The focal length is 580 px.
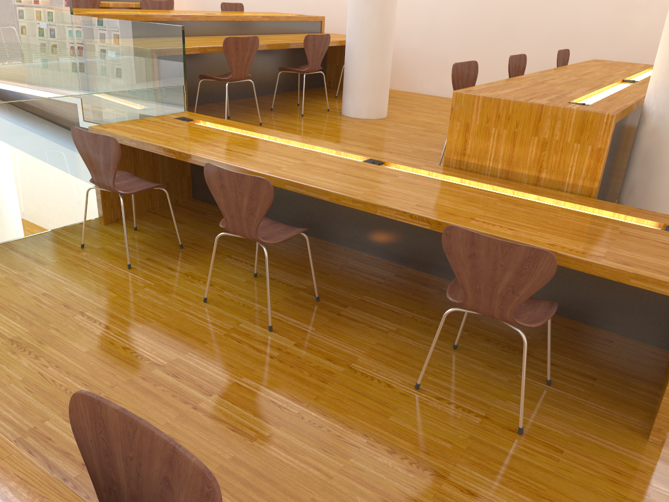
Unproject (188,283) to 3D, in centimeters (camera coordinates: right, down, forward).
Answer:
(-74, 16, 295)

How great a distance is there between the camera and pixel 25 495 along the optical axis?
0.95m

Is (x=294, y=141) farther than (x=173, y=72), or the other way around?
(x=173, y=72)

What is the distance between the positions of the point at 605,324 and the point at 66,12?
4151 millimetres

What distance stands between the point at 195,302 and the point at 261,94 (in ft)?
12.6

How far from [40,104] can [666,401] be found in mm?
3292

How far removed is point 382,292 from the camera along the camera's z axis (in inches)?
117

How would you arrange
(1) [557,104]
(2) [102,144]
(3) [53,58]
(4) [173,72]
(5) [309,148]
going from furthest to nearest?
(3) [53,58], (4) [173,72], (5) [309,148], (2) [102,144], (1) [557,104]

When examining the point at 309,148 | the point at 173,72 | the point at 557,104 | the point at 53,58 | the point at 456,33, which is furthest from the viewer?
the point at 456,33

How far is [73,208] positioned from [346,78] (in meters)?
2.74

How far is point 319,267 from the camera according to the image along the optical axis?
3.22 m

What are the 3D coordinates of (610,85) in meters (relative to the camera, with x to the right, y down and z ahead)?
(1.67, -1.00, 3.50)

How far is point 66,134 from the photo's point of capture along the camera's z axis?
3.36 metres

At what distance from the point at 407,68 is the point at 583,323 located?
481cm

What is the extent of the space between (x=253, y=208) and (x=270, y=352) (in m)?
0.61

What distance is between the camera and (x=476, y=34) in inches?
249

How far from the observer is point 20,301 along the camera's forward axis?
2.69 m

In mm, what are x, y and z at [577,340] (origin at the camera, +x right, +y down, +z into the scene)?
(1112, 409, 2656)

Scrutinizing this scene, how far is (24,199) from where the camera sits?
328 cm

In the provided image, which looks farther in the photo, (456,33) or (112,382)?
(456,33)

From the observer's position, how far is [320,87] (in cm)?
686

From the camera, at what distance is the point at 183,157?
2.99 m

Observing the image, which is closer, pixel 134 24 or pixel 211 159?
pixel 211 159
